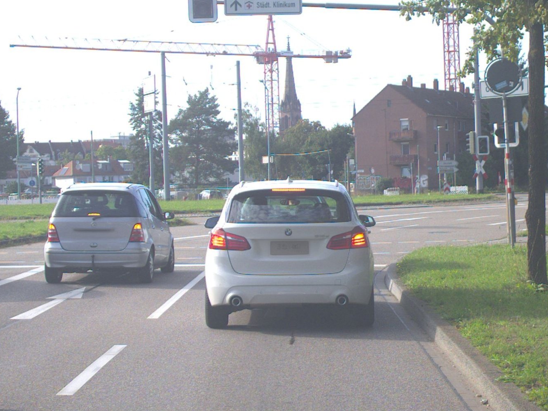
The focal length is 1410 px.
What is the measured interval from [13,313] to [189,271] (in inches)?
298

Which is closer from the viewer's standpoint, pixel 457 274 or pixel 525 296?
pixel 525 296

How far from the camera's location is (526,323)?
43.3 ft

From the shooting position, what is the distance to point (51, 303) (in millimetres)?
18299

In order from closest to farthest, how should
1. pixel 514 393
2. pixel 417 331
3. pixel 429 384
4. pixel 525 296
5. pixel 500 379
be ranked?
pixel 514 393 < pixel 500 379 < pixel 429 384 < pixel 417 331 < pixel 525 296

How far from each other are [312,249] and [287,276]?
388 millimetres

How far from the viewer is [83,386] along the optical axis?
10.7 m

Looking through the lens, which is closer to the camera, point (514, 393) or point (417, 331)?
point (514, 393)

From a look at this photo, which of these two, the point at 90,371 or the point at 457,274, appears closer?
the point at 90,371

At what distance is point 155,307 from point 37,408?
7890 mm

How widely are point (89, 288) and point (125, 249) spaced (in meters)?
1.12

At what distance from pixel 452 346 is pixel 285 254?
2.27 metres

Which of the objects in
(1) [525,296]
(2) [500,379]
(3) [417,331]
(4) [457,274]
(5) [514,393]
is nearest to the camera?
(5) [514,393]

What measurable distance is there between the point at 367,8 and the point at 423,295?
1576 centimetres

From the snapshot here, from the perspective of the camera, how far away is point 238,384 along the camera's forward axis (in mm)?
10798

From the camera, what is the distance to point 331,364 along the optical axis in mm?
11920

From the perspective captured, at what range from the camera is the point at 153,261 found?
2147 cm

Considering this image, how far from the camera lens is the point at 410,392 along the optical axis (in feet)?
34.1

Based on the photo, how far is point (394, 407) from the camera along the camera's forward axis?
9.70m

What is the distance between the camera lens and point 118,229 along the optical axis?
21499 mm

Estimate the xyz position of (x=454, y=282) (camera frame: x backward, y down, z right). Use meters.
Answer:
(-18.54, 1.01, 2.39)

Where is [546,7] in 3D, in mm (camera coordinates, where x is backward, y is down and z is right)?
(-16404, -2304, 3194)

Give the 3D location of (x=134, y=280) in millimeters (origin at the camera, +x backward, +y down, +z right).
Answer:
(-22274, 1180, -2207)
